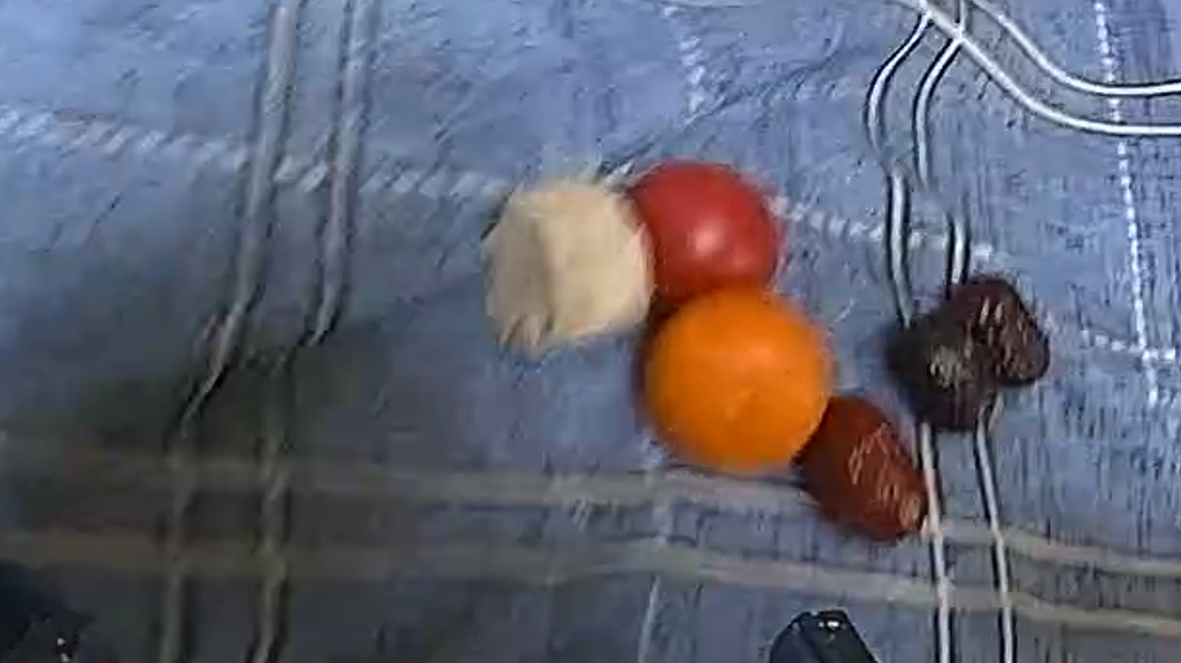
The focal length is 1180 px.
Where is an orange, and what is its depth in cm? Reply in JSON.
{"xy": [733, 371], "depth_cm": 20.4}
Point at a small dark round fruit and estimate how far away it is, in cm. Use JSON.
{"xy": [860, 467], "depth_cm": 21.2}
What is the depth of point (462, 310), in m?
0.22
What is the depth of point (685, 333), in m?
0.21
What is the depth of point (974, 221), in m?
0.27
